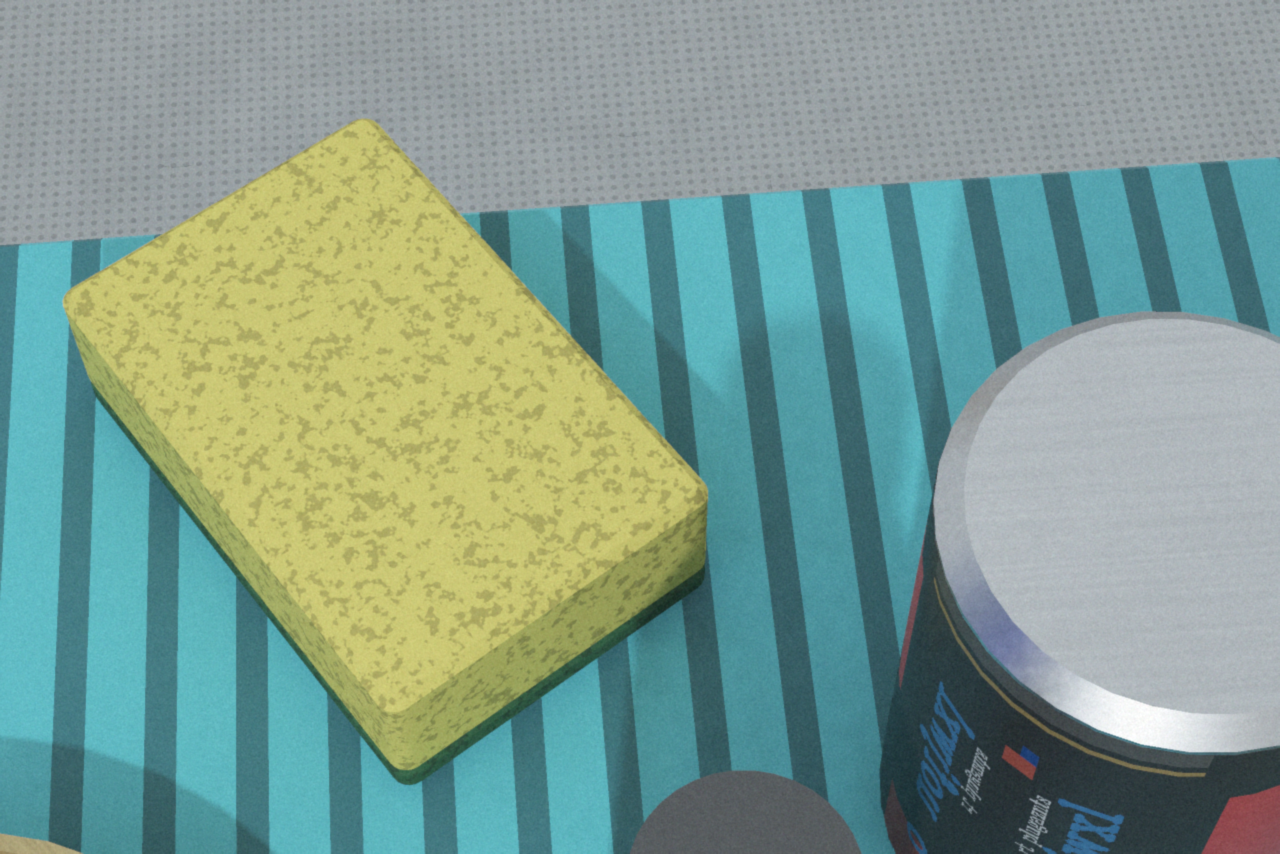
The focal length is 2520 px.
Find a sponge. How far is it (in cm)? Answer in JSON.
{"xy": [391, 445], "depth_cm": 46.1}
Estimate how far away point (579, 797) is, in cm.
46.3
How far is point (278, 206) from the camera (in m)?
0.49
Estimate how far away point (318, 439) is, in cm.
46.1
